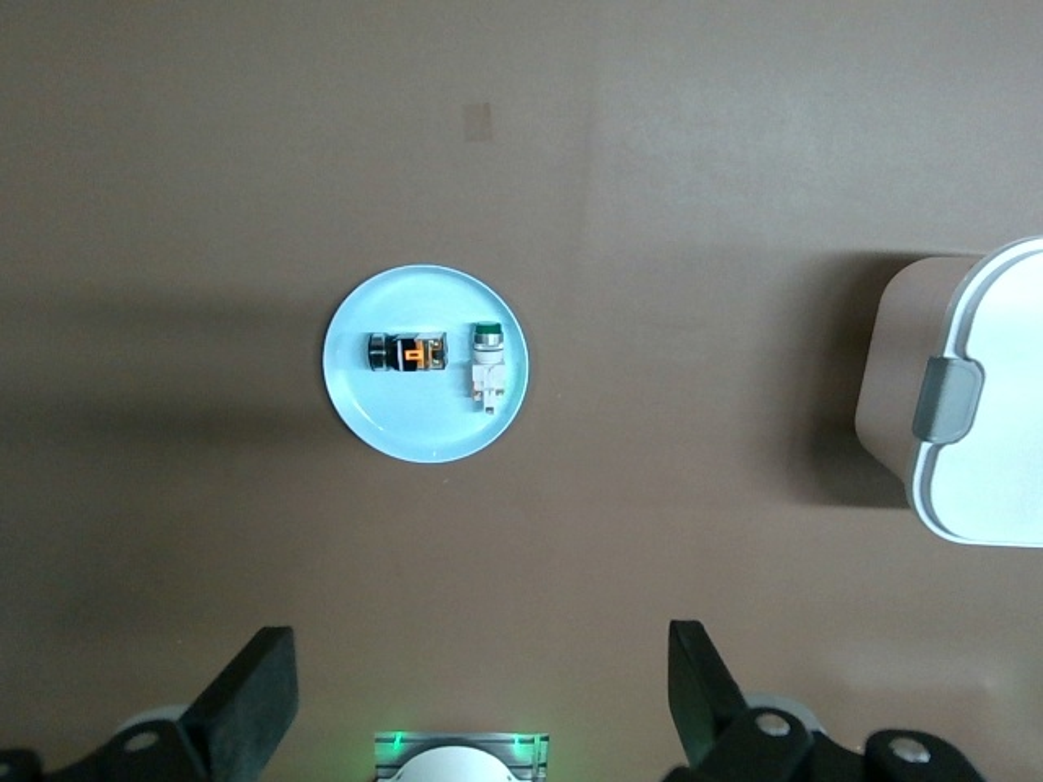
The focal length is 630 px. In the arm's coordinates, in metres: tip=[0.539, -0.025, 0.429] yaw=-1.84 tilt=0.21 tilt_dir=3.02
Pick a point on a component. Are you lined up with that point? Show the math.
Component: pixel (486, 354)
Spot straight below the gripper: (498, 329)
Gap right in the image ≈ -0.011 m
Gap up in the image ≈ -0.020 m
Image right, in the arm's axes = (cos(yaw), sin(yaw)) = (cos(-1.84), sin(-1.84)) = (-0.266, -0.964)
Image up, in the arm's axes = (-sin(yaw), cos(yaw)) = (0.964, -0.266)
Move = gap right × image right + gap up × image up = -0.011 × (-0.266, -0.964) + (-0.020) × (0.964, -0.266) = (-0.016, 0.016) m
Goal = tip + move = (0.539, -0.025) + (-0.016, 0.016) = (0.523, -0.009) m
Length of the move = √((-0.016)² + 0.016²) = 0.023 m
Lined up (within 0.02 m)? 0.023 ≥ 0.02, so no
